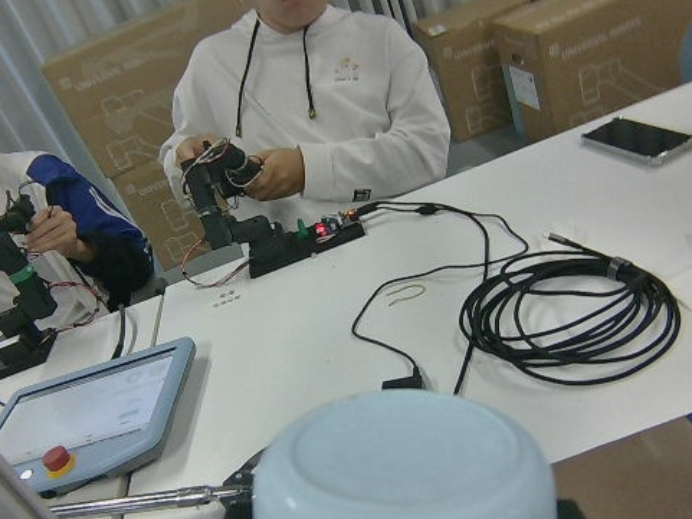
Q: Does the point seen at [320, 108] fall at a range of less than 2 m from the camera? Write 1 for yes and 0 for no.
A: 1
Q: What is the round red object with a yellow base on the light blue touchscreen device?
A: It is an emergency stop button.
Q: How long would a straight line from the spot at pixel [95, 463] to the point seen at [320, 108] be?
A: 0.787 m.
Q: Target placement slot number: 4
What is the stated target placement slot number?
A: Slot number 4
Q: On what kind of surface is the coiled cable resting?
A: A white tabletop
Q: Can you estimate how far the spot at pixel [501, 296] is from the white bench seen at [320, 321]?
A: 0.250 m.
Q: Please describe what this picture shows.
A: Two people handle small black robotic arms at white tables, with a coiled black cable, a touchscreen device and a phone-like object nearby and large cardboard boxes in the background.
